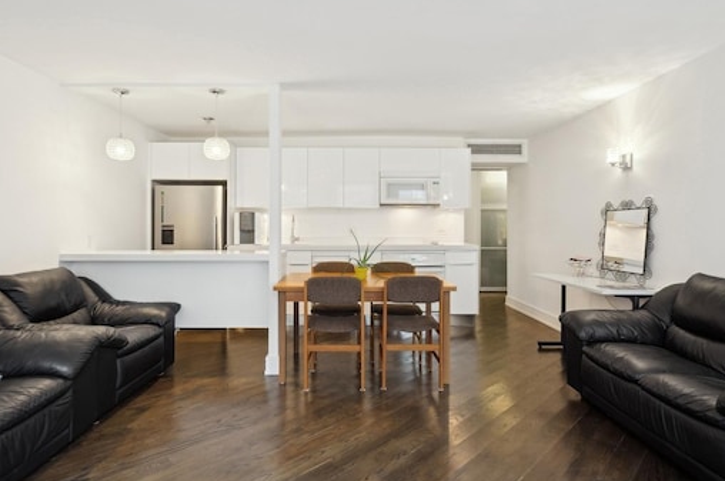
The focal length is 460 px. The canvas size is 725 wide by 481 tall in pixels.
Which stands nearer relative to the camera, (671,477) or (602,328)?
(671,477)

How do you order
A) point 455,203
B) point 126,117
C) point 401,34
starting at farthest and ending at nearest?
point 455,203 > point 126,117 > point 401,34

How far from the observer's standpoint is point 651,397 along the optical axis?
2.73 metres

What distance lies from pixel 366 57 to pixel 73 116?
295 centimetres

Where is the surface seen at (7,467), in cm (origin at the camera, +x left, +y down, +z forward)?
(167, 107, 204)

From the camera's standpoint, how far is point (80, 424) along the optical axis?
8.72 feet

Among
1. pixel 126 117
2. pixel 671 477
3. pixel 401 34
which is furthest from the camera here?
pixel 126 117

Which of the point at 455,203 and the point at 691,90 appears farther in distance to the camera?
the point at 455,203

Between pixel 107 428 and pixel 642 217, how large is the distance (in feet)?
15.4

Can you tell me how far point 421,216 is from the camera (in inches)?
266

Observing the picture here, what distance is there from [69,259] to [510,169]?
627 cm

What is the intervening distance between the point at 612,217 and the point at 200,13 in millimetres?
4263

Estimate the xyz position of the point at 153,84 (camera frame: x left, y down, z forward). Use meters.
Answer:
(1.92, -1.43, 4.09)

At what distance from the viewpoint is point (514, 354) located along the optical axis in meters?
4.81

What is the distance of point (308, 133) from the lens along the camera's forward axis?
21.0ft

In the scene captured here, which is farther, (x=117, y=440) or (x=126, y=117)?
(x=126, y=117)

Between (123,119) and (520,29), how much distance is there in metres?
4.46

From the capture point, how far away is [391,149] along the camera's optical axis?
6.39m

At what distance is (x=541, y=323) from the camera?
6.29 meters

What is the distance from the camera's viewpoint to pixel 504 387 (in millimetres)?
3822

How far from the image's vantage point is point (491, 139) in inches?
269

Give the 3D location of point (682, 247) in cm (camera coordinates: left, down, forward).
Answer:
(-260, 6, 395)

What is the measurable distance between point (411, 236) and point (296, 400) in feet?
12.4
